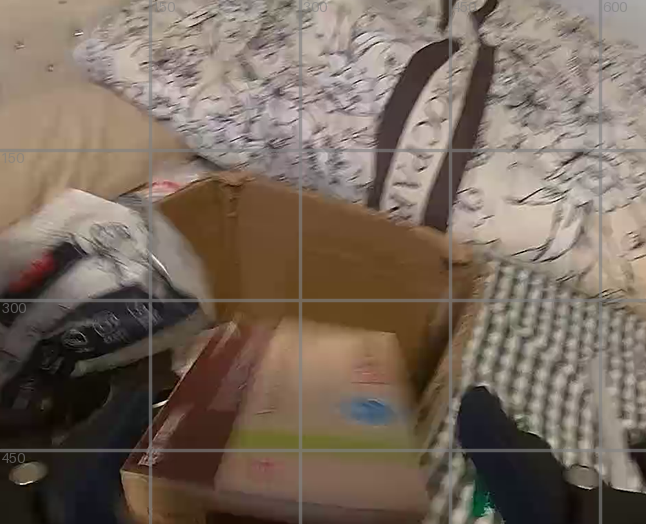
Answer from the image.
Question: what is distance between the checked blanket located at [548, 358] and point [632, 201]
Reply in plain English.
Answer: About 22.6 centimeters.

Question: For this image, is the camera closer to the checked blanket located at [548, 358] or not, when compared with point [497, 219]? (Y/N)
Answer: Y

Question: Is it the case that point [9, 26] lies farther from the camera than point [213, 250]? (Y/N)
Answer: Y

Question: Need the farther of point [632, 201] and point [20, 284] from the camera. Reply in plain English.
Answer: Point [632, 201] sits farther back.

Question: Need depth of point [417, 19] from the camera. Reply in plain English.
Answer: Approximately 69.5 centimeters.

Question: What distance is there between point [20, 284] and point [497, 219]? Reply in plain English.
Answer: Approximately 45.6 centimeters.

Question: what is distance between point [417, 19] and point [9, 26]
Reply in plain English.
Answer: About 100.9 centimeters.

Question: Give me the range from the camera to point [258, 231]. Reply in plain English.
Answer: 34.8 centimeters, roughly.

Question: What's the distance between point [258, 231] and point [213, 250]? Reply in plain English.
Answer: approx 4.3 centimeters

